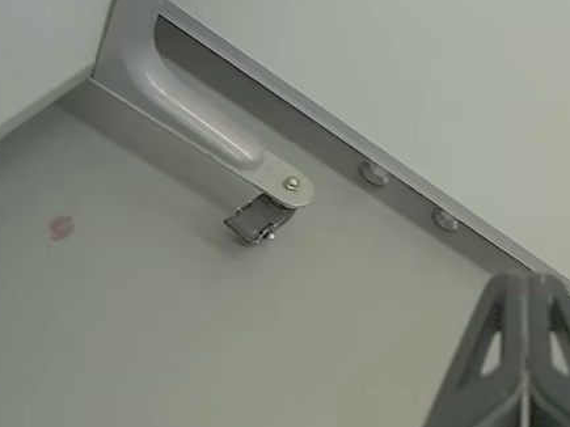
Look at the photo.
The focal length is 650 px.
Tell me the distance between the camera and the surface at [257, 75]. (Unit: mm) 728
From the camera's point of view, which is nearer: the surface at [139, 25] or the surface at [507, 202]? surface at [139, 25]
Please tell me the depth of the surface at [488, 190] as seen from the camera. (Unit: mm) 691
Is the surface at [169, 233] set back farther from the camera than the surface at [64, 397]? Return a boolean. true
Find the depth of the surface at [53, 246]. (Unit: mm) 605
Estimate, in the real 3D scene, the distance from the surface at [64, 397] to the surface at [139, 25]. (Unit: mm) 297
